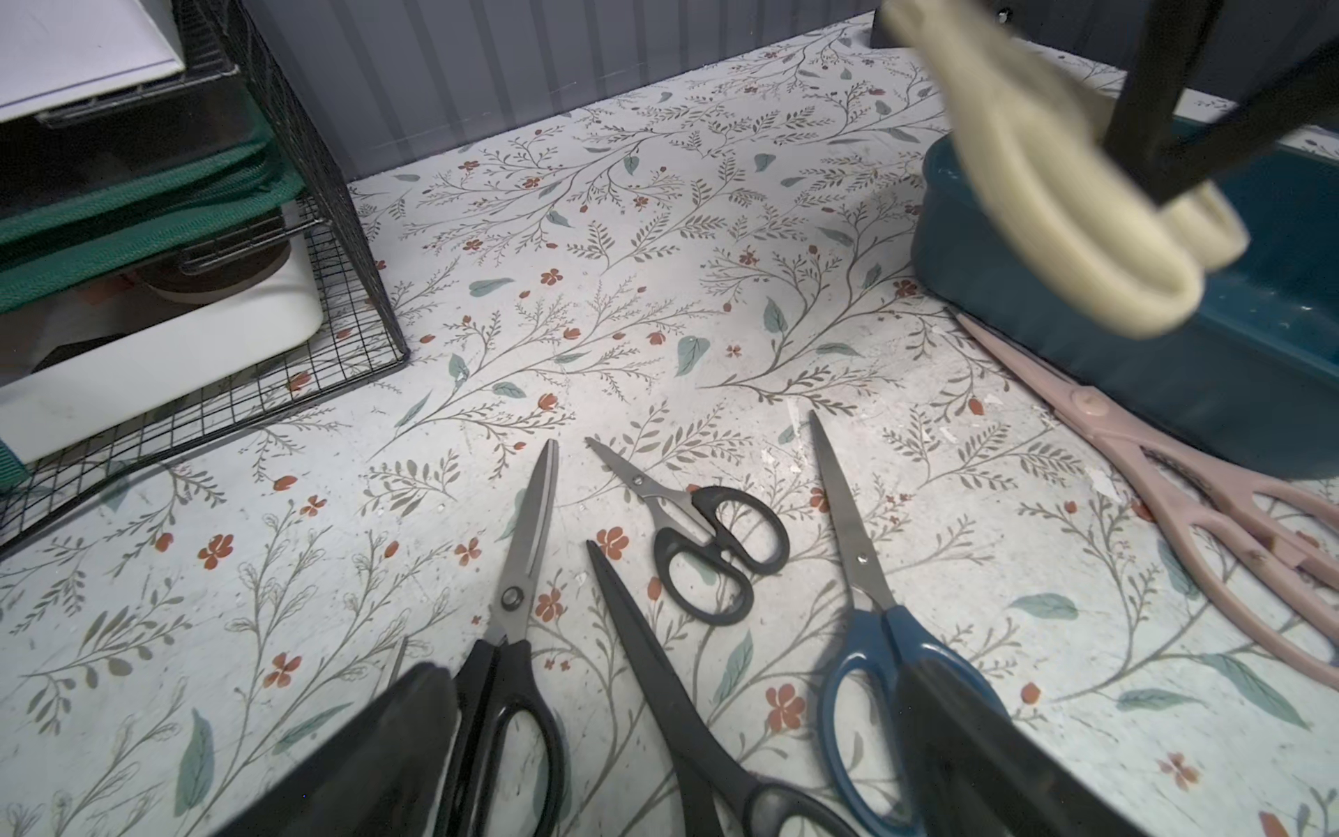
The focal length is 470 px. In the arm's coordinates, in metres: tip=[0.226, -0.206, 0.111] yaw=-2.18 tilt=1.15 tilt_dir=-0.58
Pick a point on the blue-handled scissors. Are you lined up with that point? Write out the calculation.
Blue-handled scissors: at (890, 640)
Going straight down, the gripper lands at: (689, 744)
Gap right in the image ≈ 0.080 m
Gap up in the image ≈ 0.031 m
Image right, in the arm's axes = (cos(yaw), sin(yaw)) = (cos(-2.18), sin(-2.18)) = (-0.572, -0.820)
Image up, in the arm's axes = (-sin(yaw), cos(yaw)) = (0.820, -0.572)
Move = gap right × image right + gap up × image up = 0.080 × (-0.572, -0.820) + 0.031 × (0.820, -0.572) = (-0.020, -0.083) m
Goal = tip + move = (0.226, -0.206) + (-0.020, -0.083) = (0.206, -0.289) m
Distance to move = √((-0.020)² + (-0.083)²) = 0.085 m
Lined up (within 0.02 m)? 0.085 ≥ 0.02, so no
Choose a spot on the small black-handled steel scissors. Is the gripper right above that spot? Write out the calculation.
Small black-handled steel scissors: at (495, 678)
Going straight down, the gripper lands at: (689, 744)
Gap right in the image ≈ -0.076 m
Gap up in the image ≈ 0.021 m
Image right, in the arm's axes = (cos(yaw), sin(yaw)) = (cos(-2.18), sin(-2.18)) = (-0.572, -0.820)
Image up, in the arm's axes = (-sin(yaw), cos(yaw)) = (0.820, -0.572)
Move = gap right × image right + gap up × image up = -0.076 × (-0.572, -0.820) + 0.021 × (0.820, -0.572) = (0.061, 0.050) m
Goal = tip + move = (0.226, -0.206) + (0.061, 0.050) = (0.287, -0.156) m
Distance to move = √(0.061² + 0.050²) = 0.079 m
Lined up (within 0.02 m)? 0.079 ≥ 0.02, so no
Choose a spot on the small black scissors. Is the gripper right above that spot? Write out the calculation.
Small black scissors: at (699, 503)
Going straight down, the gripper lands at: (689, 744)
Gap right in the image ≈ 0.008 m
Gap up in the image ≈ 0.092 m
Image right, in the arm's axes = (cos(yaw), sin(yaw)) = (cos(-2.18), sin(-2.18)) = (-0.572, -0.820)
Image up, in the arm's axes = (-sin(yaw), cos(yaw)) = (0.820, -0.572)
Move = gap right × image right + gap up × image up = 0.008 × (-0.572, -0.820) + 0.092 × (0.820, -0.572) = (0.071, -0.059) m
Goal = tip + move = (0.226, -0.206) + (0.071, -0.059) = (0.297, -0.265) m
Distance to move = √(0.071² + (-0.059)²) = 0.092 m
Lined up (within 0.02 m)? 0.092 ≥ 0.02, so no
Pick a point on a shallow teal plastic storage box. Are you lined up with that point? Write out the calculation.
Shallow teal plastic storage box: at (1192, 388)
Going straight down, the gripper lands at: (689, 744)
Gap right in the image ≈ 0.227 m
Gap up in the image ≈ 0.118 m
Image right, in the arm's axes = (cos(yaw), sin(yaw)) = (cos(-2.18), sin(-2.18)) = (-0.572, -0.820)
Image up, in the arm's axes = (-sin(yaw), cos(yaw)) = (0.820, -0.572)
Move = gap right × image right + gap up × image up = 0.227 × (-0.572, -0.820) + 0.118 × (0.820, -0.572) = (-0.033, -0.254) m
Goal = tip + move = (0.226, -0.206) + (-0.033, -0.254) = (0.193, -0.460) m
Distance to move = √((-0.033)² + (-0.254)²) = 0.256 m
Lined up (within 0.02 m)? 0.256 ≥ 0.02, so no
